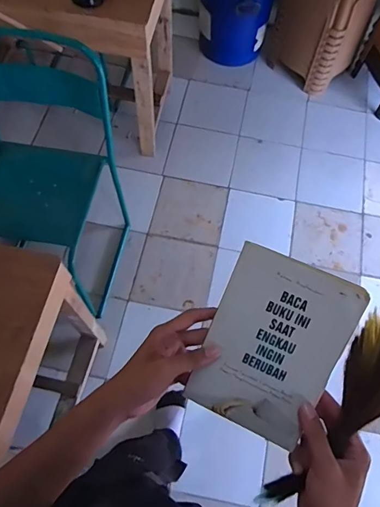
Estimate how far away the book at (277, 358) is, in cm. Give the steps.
Endpoints: (310, 265), (231, 422)
Physical size ≈ 19.0 cm
Apparent size = √((310 - 231)² + (422 - 265)²) = 176 px
Focal length ≈ 420 px
Depth = focal length × physical size / apparent size = 420 × 19.0 / 176 = 45.3 cm
